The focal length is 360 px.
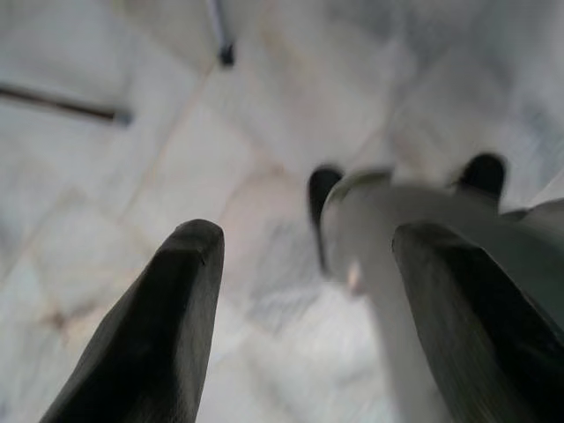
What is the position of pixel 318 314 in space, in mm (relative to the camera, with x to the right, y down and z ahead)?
(55, 181, 634)

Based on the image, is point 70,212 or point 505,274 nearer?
point 505,274

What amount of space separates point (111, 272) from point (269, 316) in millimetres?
299

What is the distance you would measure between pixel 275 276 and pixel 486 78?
485 mm

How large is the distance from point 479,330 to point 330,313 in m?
0.596

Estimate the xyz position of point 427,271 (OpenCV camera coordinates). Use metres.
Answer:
(0.032, 0.013, 0.080)

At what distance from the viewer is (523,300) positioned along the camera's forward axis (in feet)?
0.207

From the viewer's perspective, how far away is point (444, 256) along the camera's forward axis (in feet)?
0.245

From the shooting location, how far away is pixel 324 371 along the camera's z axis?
651 mm

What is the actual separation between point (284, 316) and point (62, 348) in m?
0.430

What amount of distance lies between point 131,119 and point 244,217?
0.840ft

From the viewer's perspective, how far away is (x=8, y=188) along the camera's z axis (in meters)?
0.630

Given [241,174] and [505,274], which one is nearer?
[505,274]

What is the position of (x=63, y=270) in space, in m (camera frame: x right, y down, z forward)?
(-0.413, 0.106, 0.648)

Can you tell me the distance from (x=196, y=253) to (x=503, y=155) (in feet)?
2.164

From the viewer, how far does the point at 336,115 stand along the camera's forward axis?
23.42 inches

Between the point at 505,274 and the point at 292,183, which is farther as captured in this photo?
the point at 292,183

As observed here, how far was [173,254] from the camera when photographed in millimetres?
73

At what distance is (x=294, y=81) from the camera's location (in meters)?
0.589

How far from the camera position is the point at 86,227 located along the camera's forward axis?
0.635m

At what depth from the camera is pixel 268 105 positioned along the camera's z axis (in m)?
0.595
